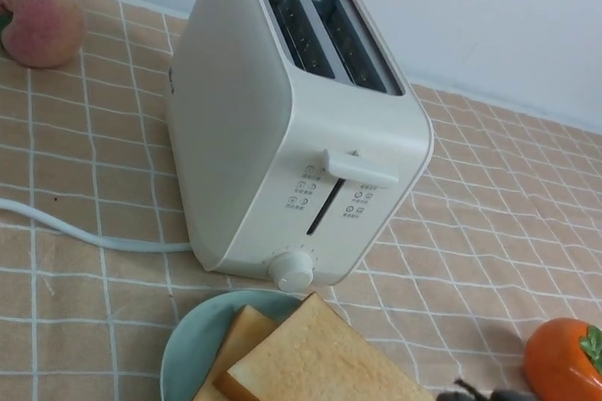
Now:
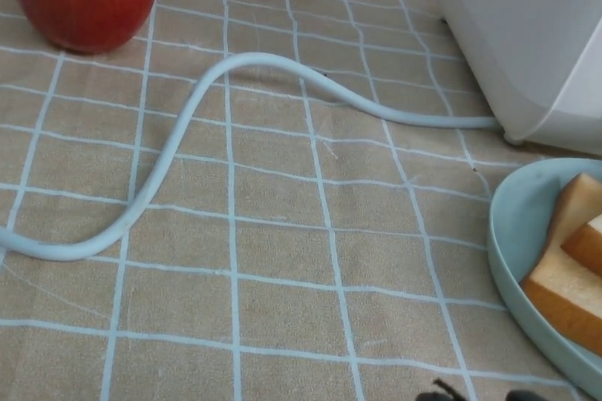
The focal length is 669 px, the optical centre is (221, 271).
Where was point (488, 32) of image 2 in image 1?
[194, 166]
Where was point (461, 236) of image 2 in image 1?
[145, 367]
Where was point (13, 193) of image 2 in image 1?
out of view
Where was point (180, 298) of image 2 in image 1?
out of view
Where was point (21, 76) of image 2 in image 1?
out of view
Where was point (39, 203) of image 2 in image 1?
out of view
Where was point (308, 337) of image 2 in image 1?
out of view
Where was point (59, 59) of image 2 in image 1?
out of view
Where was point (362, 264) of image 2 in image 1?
out of view
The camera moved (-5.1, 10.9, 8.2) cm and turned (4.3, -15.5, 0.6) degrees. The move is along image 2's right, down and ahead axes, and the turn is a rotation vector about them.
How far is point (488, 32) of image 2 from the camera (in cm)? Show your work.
In image 1: (194, 166)
Lens distortion: small
Without the rotation = (194, 166) rotated by (-4.3, 15.5, -0.6) degrees = (376, 215)
Parallax in y = 215 - 32 = 183 px
Pixels from centre = 215 - 271 = -56 px
Depth = (focal length * move down - pixels from centre * move ahead) / parallax = (669 * 10.9 - (-56) * 8.2) / 183 = (7292.1 - (-459.2)) / 183 = 7751.3 / 183 = 42.4 cm
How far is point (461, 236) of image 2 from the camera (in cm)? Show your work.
In image 1: (145, 367)
Lens distortion: small
Without the rotation = (145, 367) rotated by (-4.3, 15.5, -0.6) degrees = (329, 420)
Parallax in y = 420 - 236 = 184 px
Pixels from centre = 420 - 271 = 149 px
Depth = (focal length * move down - pixels from centre * move ahead) / parallax = (669 * 10.9 - 149 * 8.2) / 184 = (7292.1 - 1221.8) / 184 = 6070.3 / 184 = 33.0 cm
